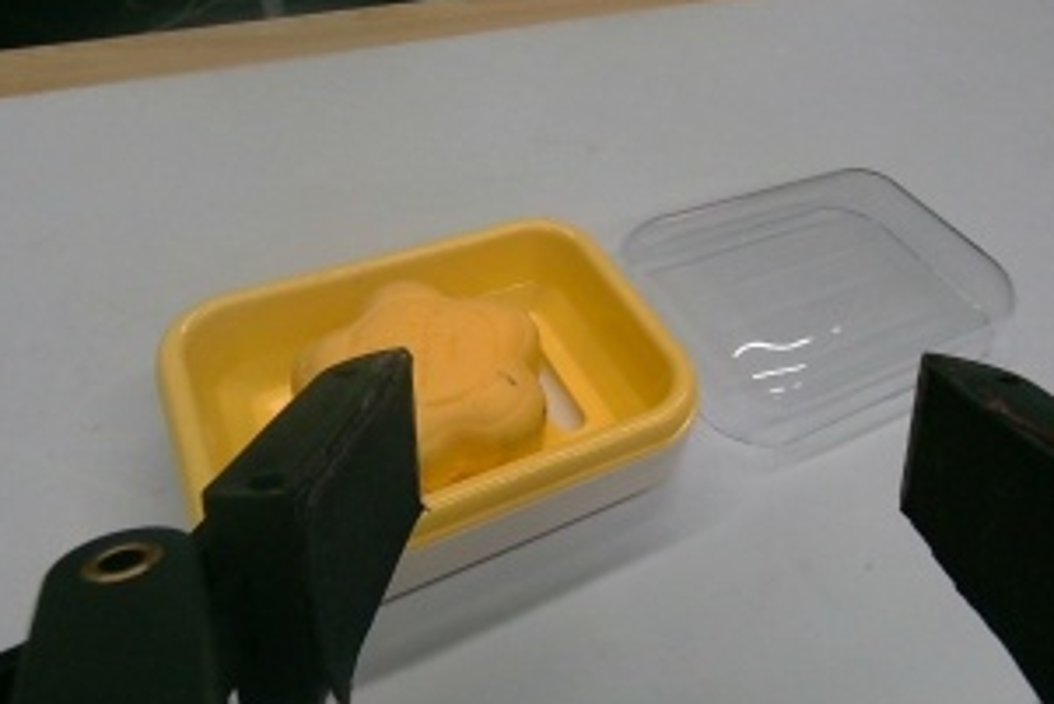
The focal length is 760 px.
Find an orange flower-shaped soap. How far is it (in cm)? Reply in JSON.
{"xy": [467, 337], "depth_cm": 19.6}
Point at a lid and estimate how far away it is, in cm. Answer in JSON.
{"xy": [814, 278], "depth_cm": 29.7}
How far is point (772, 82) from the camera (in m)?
0.405
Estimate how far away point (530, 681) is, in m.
0.184
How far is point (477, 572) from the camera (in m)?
0.202
